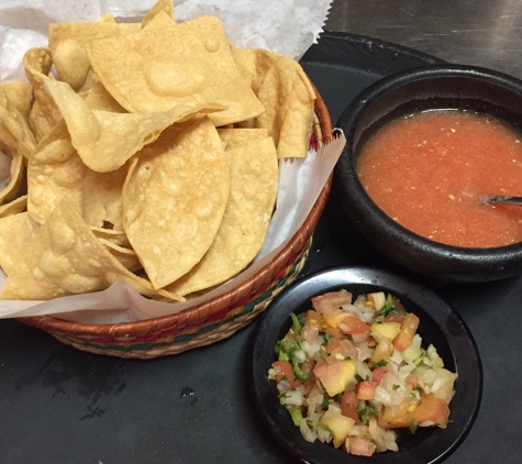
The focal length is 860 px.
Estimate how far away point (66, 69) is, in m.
0.43
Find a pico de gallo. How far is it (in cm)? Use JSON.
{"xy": [361, 374], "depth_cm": 37.5}
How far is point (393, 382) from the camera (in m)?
0.37
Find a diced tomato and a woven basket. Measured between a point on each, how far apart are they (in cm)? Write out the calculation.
Diced tomato: pixel (415, 412), depth ≈ 36.8 cm
Woven basket: pixel (208, 311), depth ≈ 36.5 cm
Difference across the image ≈ 9.9 cm
Depth difference = 36.8 - 36.5 = 0.3 cm
Straight-line distance = √(difference across the image² + depth difference²) = √(9.9² + 0.3²) = 9.9 cm
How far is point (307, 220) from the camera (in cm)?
38.8
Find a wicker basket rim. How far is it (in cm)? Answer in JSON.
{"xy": [217, 300], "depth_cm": 36.5}
